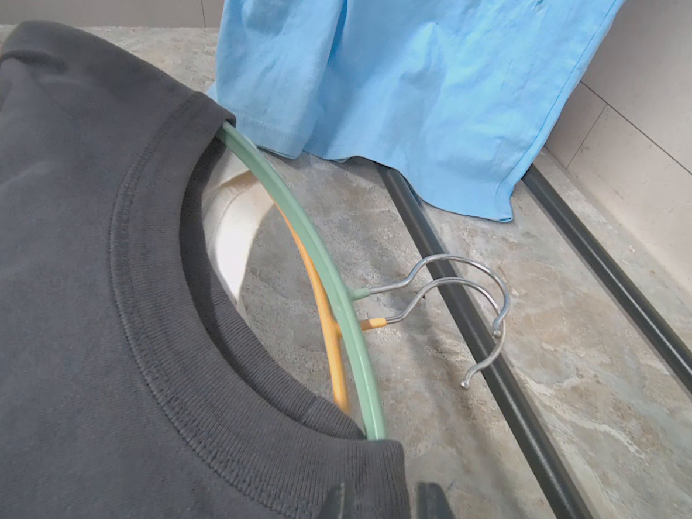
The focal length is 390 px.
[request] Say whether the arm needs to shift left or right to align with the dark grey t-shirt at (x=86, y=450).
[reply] Going by the photo, left.
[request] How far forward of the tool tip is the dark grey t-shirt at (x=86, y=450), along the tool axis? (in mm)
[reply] Around 19 millimeters forward.
